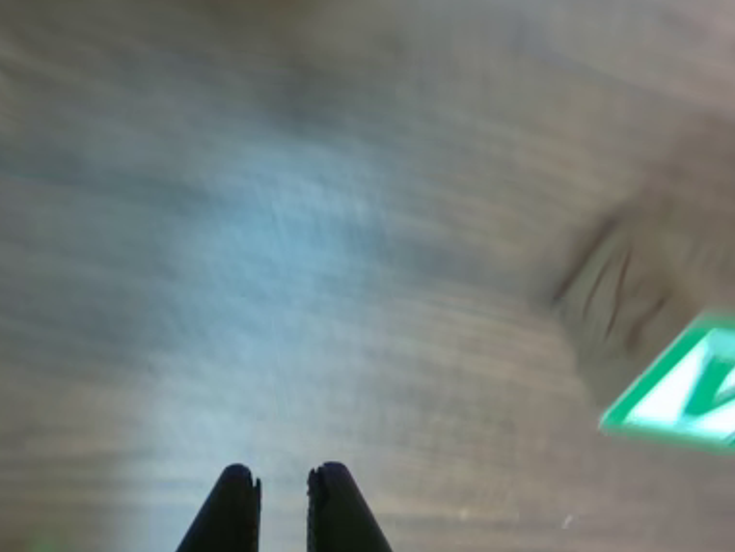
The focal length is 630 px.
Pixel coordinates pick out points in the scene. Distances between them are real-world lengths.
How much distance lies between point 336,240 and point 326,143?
2.2cm

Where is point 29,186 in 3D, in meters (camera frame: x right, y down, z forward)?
(-0.065, -0.017, 0.113)

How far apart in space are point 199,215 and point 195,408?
6.2 cm

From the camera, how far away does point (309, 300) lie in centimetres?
13.7

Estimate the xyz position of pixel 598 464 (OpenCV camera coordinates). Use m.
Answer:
(0.063, 0.052, 0.184)

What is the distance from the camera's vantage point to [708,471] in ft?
0.62

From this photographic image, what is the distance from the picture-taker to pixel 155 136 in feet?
0.36

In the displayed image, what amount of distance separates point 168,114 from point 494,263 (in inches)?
2.80

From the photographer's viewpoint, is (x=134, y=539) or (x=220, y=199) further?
(x=134, y=539)

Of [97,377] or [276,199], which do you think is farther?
[97,377]

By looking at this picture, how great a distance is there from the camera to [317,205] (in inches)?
4.77

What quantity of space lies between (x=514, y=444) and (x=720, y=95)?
0.10 meters

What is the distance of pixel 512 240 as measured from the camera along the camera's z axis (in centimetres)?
13.0

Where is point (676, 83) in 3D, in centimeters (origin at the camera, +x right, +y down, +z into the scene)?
(5.0, -3.2, 11.1)

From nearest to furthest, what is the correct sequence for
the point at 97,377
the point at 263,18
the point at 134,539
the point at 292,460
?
the point at 263,18 < the point at 97,377 < the point at 292,460 < the point at 134,539

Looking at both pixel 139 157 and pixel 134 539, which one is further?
pixel 134 539

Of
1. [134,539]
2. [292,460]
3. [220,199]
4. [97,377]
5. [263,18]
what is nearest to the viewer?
[263,18]

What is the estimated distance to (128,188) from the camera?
11.5 centimetres

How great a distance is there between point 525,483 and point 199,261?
11.9 centimetres

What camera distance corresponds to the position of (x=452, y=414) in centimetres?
16.6

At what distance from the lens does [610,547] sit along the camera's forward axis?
8.53 inches

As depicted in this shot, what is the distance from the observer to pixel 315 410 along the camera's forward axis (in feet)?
0.53

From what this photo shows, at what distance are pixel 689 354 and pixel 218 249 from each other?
86 mm
